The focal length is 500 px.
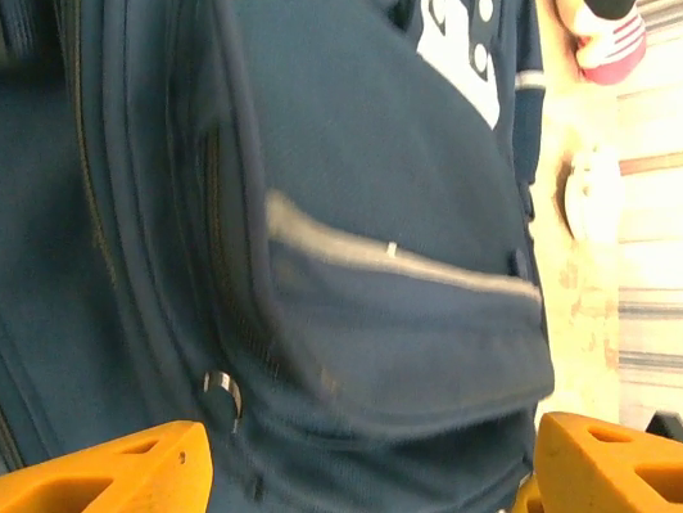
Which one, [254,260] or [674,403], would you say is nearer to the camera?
[254,260]

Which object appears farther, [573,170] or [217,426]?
[573,170]

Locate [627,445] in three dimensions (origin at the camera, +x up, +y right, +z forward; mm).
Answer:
(-29, 43, 74)

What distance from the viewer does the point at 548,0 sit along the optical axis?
1.783ft

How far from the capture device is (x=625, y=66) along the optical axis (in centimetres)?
57.7

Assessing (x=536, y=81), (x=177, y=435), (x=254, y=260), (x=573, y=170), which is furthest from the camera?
(x=573, y=170)

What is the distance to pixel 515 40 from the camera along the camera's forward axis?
342 mm

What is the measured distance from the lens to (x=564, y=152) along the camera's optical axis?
21.85 inches

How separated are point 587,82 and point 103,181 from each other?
2.136ft

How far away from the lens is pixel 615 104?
70.3 cm

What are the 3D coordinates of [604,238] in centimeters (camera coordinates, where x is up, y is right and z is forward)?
(2.0, 29.5, 55.0)

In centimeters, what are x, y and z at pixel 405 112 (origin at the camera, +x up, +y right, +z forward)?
(5.8, 2.6, 20.2)

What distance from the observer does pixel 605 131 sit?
2.179 ft

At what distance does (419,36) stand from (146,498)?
0.23 m

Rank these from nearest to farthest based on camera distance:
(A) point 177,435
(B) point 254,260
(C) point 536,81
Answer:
(A) point 177,435 → (B) point 254,260 → (C) point 536,81

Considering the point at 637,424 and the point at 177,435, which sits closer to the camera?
the point at 177,435

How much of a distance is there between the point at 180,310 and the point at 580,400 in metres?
0.55

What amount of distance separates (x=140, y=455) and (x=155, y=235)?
2.44 inches

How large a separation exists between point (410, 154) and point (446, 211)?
3.3 centimetres

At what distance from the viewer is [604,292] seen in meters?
0.63

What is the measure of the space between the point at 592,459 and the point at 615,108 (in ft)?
2.51

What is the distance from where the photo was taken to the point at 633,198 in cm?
76.1

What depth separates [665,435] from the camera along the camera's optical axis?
0.18 m
